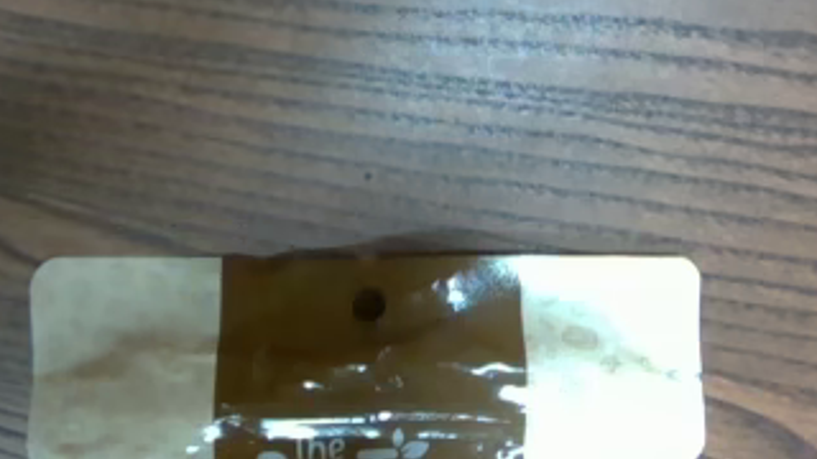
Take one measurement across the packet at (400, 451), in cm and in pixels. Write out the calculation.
Actual size ~ 16.6 cm
Endpoints: (29, 451), (698, 451)
Size in the image = 698 - 29 = 669 px
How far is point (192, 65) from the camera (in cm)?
18.4
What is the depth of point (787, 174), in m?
0.20
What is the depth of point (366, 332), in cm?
18.4
